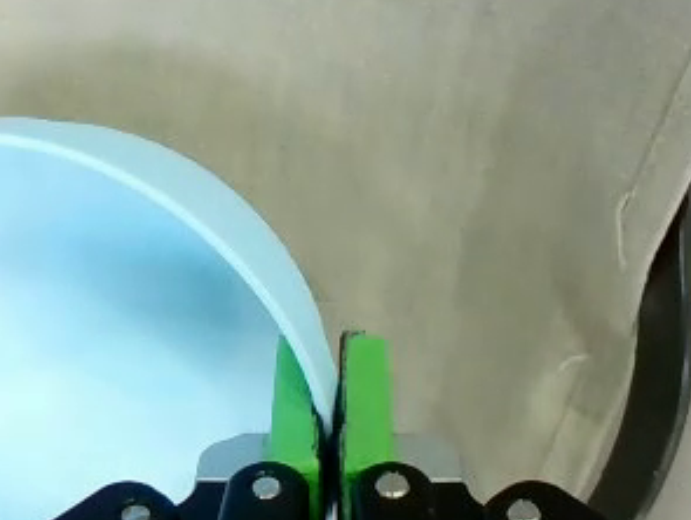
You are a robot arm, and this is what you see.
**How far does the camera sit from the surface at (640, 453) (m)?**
0.166 metres

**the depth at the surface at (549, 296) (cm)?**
17.5 centimetres

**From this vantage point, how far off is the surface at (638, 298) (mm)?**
160 millimetres

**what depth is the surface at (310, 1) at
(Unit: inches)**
6.5 inches

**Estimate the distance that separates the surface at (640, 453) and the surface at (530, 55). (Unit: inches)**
3.3 inches

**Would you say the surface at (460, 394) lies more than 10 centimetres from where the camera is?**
yes

